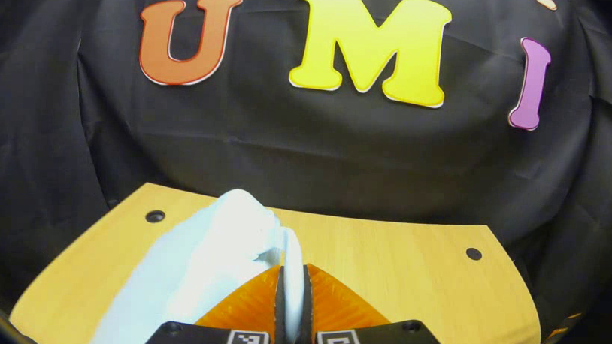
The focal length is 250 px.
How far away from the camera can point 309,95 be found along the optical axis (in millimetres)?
491

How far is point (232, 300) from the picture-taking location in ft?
0.310

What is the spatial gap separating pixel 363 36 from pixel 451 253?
0.618 metres

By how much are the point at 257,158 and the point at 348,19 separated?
0.432m

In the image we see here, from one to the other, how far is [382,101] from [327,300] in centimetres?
47.8

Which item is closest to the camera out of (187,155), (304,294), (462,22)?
(304,294)

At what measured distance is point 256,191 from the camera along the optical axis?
2.067 feet

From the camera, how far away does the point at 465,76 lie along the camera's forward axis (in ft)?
1.375

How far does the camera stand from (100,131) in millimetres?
562

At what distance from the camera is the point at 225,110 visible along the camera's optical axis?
0.528m

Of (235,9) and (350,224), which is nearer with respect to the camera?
(235,9)

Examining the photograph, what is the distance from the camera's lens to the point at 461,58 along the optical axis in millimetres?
402

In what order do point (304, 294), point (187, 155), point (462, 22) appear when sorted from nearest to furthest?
point (304, 294) < point (462, 22) < point (187, 155)

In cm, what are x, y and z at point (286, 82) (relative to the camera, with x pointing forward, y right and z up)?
(48.3, -4.1, 22.0)

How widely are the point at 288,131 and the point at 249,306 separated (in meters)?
0.478

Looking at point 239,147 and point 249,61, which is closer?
point 249,61

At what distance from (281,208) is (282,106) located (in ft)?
1.035

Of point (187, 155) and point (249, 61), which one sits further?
point (187, 155)

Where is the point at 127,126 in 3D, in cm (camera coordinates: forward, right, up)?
(56.2, -54.1, 15.3)

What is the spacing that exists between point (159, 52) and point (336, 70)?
0.466m

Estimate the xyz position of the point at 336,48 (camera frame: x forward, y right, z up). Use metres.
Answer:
(0.437, 0.067, 0.295)

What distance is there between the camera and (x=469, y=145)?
496 millimetres

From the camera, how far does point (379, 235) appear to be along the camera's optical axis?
55.7 centimetres
